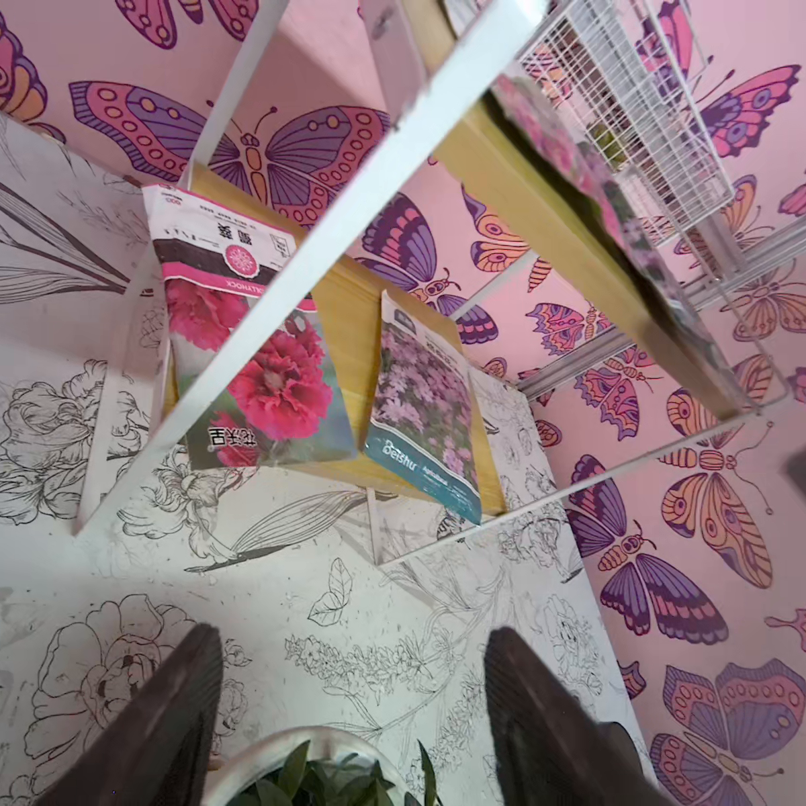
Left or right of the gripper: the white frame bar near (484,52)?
Right.
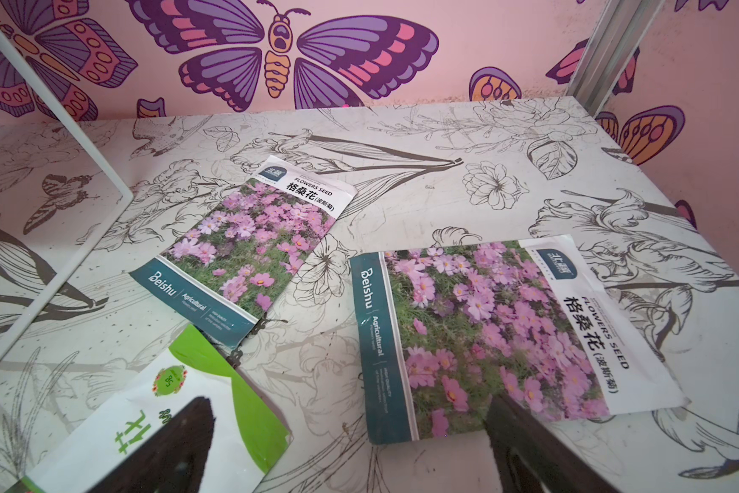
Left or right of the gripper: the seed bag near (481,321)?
Right.
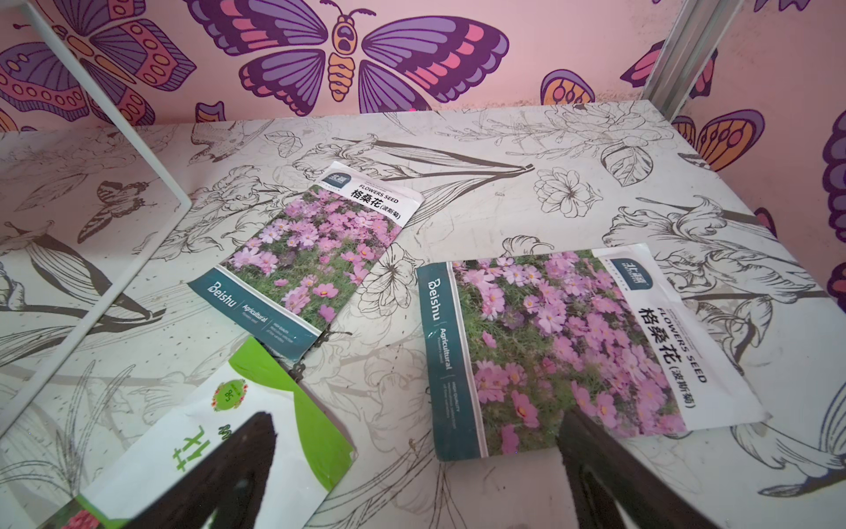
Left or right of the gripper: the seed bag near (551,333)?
Right.
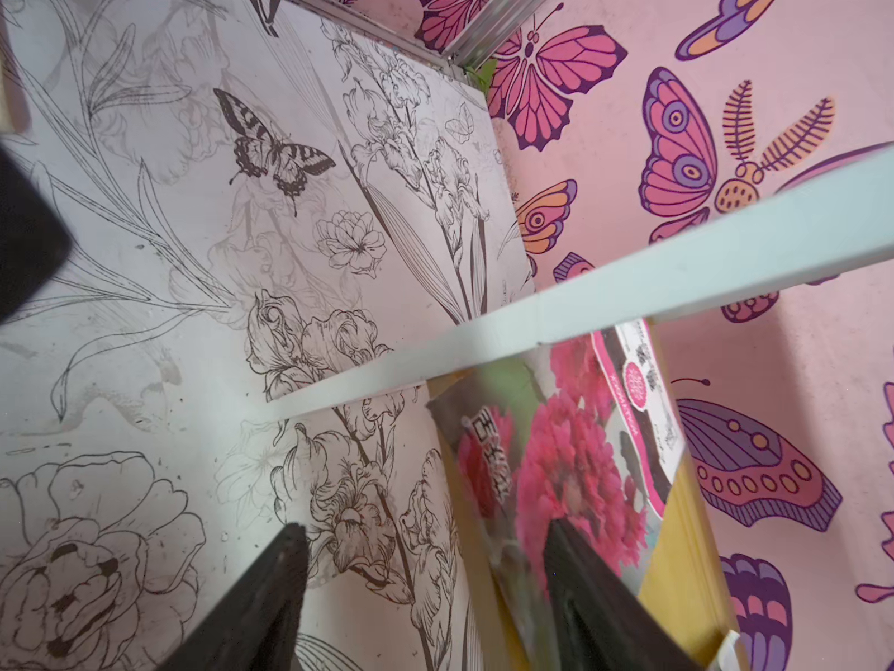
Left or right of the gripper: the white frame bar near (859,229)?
Right.
